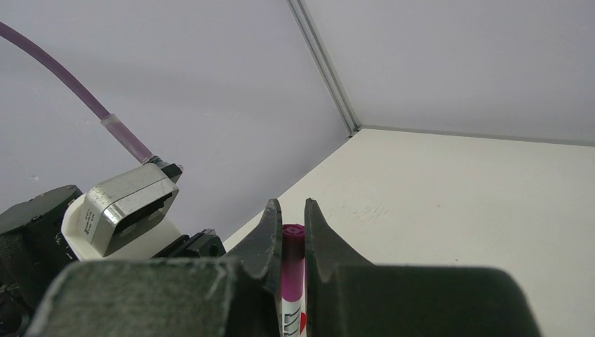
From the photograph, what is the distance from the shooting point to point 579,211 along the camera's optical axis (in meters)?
0.340

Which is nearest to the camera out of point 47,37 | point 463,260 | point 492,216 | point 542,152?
point 463,260

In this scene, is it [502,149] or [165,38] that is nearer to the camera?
[502,149]

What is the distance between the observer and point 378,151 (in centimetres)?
66.9

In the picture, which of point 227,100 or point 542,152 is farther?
point 227,100

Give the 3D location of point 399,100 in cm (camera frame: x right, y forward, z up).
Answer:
(22.6, 67.5, 15.7)

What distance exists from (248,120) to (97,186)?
60.5cm

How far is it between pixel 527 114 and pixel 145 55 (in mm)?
697

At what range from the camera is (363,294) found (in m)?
0.032

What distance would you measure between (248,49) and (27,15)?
0.396m

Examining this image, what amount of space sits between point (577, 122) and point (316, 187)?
0.446 metres

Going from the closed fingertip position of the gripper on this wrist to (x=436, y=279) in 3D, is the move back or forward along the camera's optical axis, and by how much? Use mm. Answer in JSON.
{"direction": "back", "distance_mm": 116}

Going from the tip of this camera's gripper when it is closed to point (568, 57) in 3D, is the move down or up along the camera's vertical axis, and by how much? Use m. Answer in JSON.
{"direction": "up", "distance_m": 0.165}

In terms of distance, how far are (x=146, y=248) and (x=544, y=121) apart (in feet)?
1.826

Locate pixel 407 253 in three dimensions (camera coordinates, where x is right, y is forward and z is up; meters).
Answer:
(0.147, 0.407, -0.111)

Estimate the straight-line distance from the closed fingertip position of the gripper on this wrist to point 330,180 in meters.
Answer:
0.521

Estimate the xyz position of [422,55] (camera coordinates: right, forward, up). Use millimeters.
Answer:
(230, 556, 214)

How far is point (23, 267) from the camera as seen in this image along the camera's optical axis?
0.620 feet

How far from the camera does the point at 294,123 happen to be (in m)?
0.804

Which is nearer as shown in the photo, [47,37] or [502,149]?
[502,149]

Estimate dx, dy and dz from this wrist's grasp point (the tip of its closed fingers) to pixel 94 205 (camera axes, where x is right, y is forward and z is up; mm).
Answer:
(-98, -3, 1)

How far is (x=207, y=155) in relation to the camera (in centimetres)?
70.8

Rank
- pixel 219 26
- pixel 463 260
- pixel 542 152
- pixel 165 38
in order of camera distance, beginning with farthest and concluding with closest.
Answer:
pixel 219 26 > pixel 165 38 > pixel 542 152 > pixel 463 260

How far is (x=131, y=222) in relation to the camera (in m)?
0.158

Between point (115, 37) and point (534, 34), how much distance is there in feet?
2.273

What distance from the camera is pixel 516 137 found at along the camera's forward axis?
507mm

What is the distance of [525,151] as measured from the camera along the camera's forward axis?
0.456m
